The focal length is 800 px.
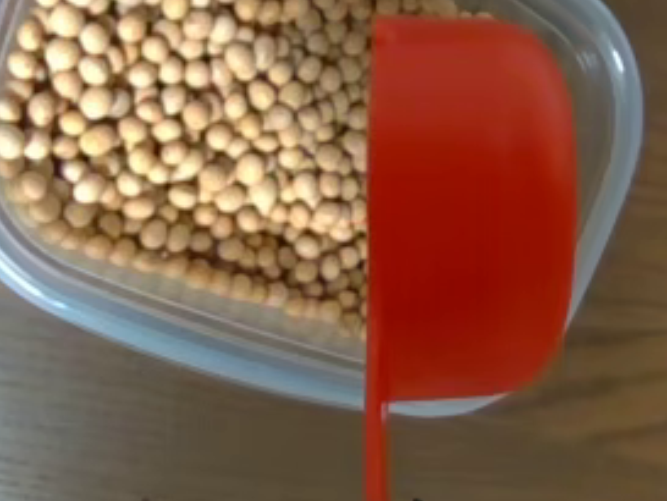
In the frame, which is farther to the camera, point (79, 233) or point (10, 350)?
point (10, 350)

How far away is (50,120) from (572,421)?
230mm

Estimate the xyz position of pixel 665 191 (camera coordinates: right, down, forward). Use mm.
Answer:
(130, -23, 305)

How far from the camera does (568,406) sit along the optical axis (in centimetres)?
31.0

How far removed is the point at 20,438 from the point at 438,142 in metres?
0.192

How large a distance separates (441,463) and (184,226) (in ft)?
0.493

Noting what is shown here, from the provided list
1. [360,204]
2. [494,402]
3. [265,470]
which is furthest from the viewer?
[494,402]

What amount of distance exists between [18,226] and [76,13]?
1.79 inches

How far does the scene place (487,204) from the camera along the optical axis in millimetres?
98

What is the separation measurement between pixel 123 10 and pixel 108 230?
0.049 m

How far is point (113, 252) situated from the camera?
188mm

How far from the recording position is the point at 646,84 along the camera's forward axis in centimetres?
29.3

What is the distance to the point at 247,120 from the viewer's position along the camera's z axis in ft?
0.650

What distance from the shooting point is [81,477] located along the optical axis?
0.251 meters

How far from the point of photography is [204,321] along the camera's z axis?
18.6 cm

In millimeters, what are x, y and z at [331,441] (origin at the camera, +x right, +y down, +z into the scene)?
(-1, 68, 278)

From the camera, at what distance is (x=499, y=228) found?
0.323ft

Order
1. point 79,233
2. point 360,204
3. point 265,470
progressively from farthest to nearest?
point 265,470
point 360,204
point 79,233

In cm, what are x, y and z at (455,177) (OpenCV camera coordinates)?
(1.5, -0.9, 9.8)

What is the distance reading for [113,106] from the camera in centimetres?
18.0

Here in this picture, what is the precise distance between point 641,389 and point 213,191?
21.3 centimetres

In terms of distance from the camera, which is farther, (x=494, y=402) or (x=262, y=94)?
(x=494, y=402)
